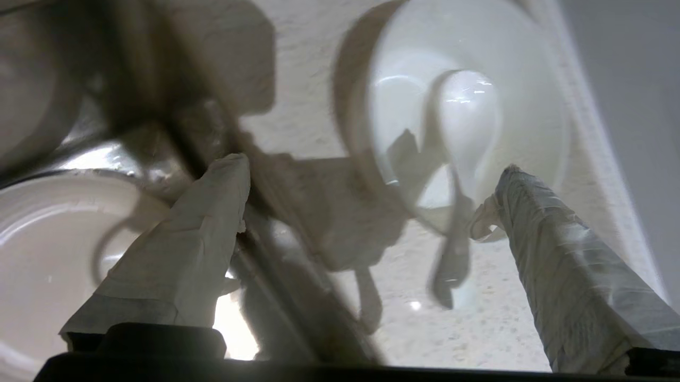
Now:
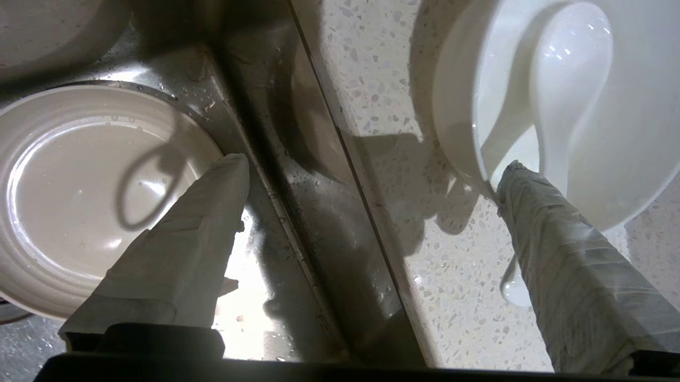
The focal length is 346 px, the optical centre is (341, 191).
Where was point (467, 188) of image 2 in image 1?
[398, 222]
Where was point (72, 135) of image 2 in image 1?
[33, 226]
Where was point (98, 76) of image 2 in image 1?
[55, 166]
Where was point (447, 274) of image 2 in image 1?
[394, 303]
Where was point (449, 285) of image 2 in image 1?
[399, 313]
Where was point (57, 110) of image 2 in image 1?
[16, 205]
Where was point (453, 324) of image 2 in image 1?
[410, 350]
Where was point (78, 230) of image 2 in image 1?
[47, 319]
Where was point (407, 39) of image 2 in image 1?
[317, 105]
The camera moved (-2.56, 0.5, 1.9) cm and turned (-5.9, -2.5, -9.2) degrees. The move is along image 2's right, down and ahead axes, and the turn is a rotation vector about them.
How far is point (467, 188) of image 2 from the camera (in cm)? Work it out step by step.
In image 1: (398, 222)
Lens distortion: small
Corrected for the turn = (398, 222) rotated by (5.9, 2.5, 9.2) degrees = (410, 196)
Parallax in x = 410 - 467 = -57 px
Pixels from centre = 410 - 341 = 69 px
Depth = (focal length * move right - pixels from centre * move ahead) / parallax = (346 * (-2.56) - 69 * 1.9) / (-57) = (-885.76 - 131.1) / (-57) = -1016.86 / (-57) = 17.8 cm
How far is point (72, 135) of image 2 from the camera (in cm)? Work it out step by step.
In image 1: (33, 226)
Lens distortion: small
Corrected for the turn = (33, 226) rotated by (5.9, 2.5, 9.2) degrees = (60, 143)
Parallax in x = 60 - 72 = -12 px
Pixels from centre = 60 - 341 = -281 px
Depth = (focal length * move right - pixels from centre * move ahead) / parallax = (346 * (-2.56) - (-281) * 1.9) / (-12) = (-885.76 - (-533.9)) / (-12) = -351.86 / (-12) = 29.3 cm
